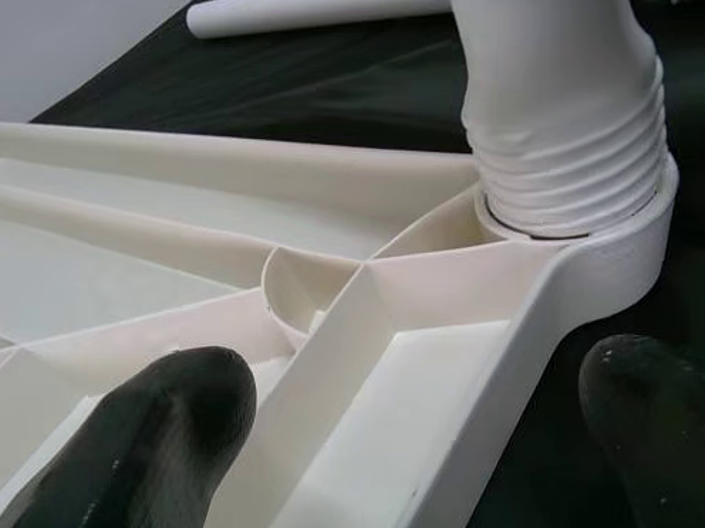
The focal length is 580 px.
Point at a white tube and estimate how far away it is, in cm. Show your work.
Location: (564, 98)
Endpoints: (463, 120), (663, 101)
Size in pixels = sqrt((663 - 463)^2 + (120 - 101)^2) = 201 px
True size ≈ 4.9 cm
Depth = focal length * true size / size in pixels = 580 * 4.9 / 201 = 14.1 cm
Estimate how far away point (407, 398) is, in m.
0.168
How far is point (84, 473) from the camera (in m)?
0.062
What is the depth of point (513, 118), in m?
0.142
